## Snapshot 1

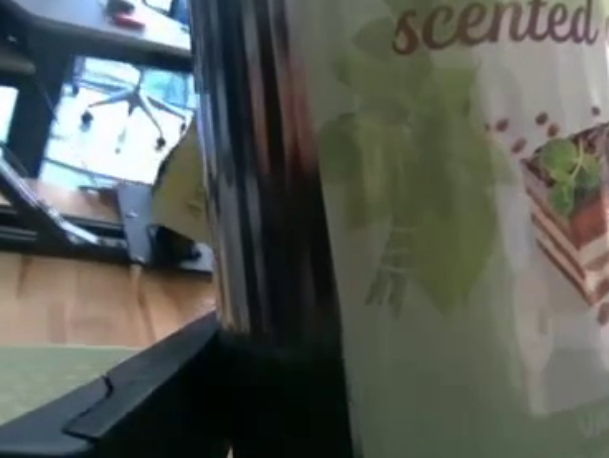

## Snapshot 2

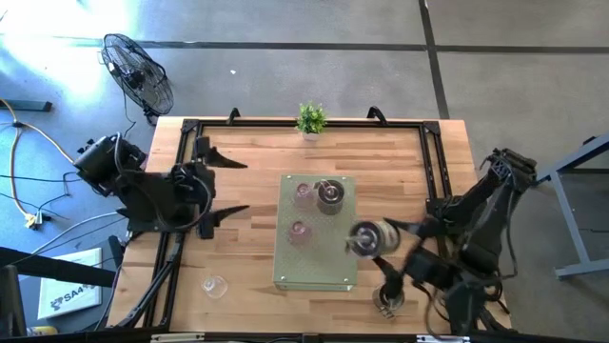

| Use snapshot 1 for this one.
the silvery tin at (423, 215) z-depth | 64 millimetres |
